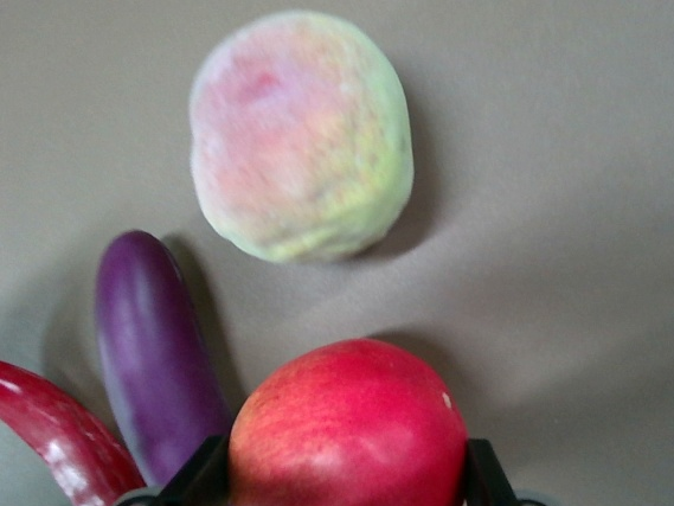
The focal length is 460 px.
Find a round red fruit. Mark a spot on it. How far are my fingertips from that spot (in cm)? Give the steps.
Where the fingertips would meet: pixel (351, 453), depth ≈ 16.4 cm
Round red fruit: pixel (348, 456), depth ≈ 12.5 cm
Forward = object depth - fingertip depth = 12.5 - 16.4 = -3.9 cm
Right of the fingertips ≈ 0.2 cm
Down from the fingertips ≈ -1.3 cm
Distance = √(forward² + right² + down²) = √((-3.9)² + 0.2² + (-1.3)²) = 4.1 cm
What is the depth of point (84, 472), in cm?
20.4
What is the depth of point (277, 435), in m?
0.131
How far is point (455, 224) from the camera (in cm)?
18.3
